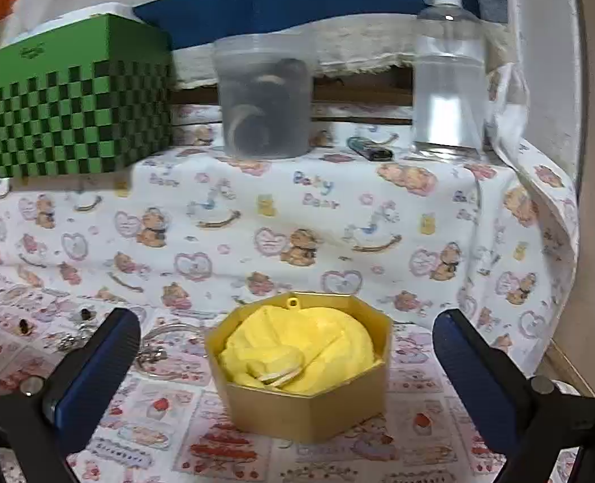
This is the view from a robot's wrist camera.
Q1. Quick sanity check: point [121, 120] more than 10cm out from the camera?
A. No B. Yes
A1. B

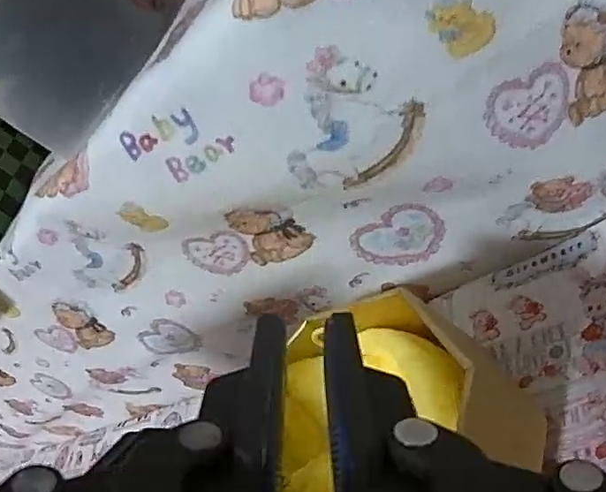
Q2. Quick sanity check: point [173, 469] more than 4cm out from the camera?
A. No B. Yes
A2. B

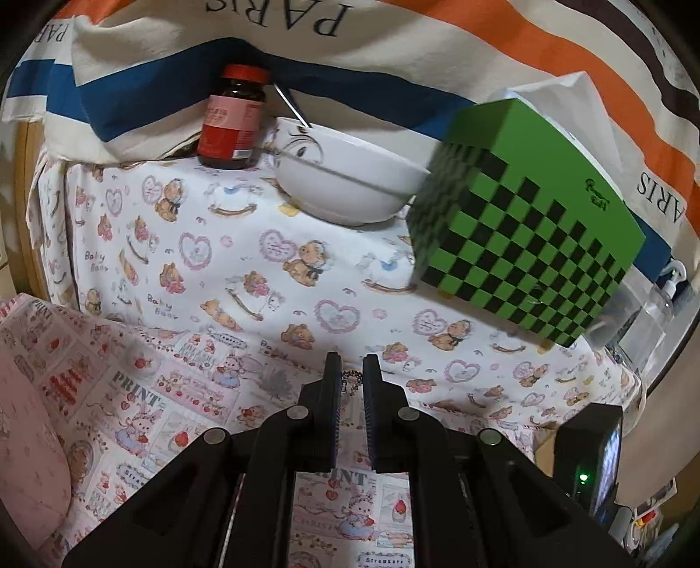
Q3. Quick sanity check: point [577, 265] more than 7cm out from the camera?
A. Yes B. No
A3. A

